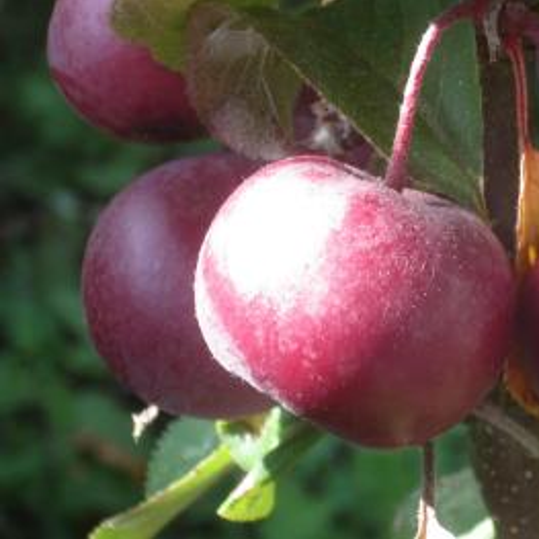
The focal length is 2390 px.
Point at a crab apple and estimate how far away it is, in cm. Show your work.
Pixel: (355, 300)
Opposite edges: (208, 234), (499, 369)
Span in pixels = √((499 - 208)² + (369 - 234)²) = 321 px
True span ≈ 3.7 cm
Depth = focal length · true span / span in pixels = 2390 · 3.7 / 321 = 27.5 cm
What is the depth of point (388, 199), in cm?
28.0
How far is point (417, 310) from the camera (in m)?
0.27
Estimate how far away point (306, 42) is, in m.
0.30
